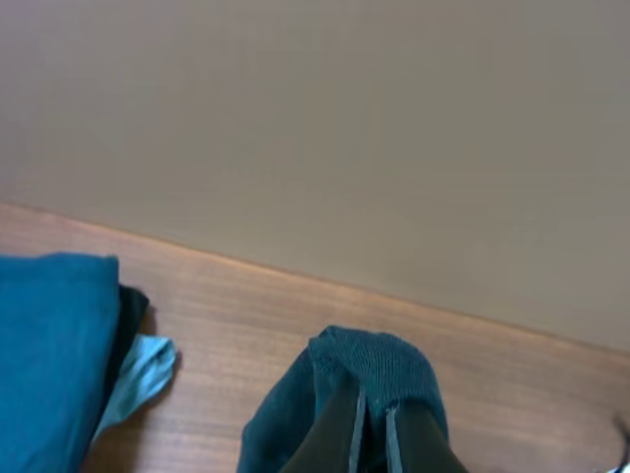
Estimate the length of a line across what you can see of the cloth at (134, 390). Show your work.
Physical span: about 4.1 cm
Edges: (115, 383), (153, 397)
Apparent span = sqrt((153 - 115)^2 + (397 - 383)^2) = 40 px
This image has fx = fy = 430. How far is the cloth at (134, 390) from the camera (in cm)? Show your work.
Distance from the camera = focal length * physical span / apparent span = 430 * 4.1 / 40 = 44.1 cm
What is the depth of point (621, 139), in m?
0.435
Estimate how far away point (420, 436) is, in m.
0.064
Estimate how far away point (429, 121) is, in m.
0.441
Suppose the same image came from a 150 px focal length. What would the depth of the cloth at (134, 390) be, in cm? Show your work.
Distance from the camera = focal length * physical span / apparent span = 150 * 4.1 / 40 = 15.4 cm
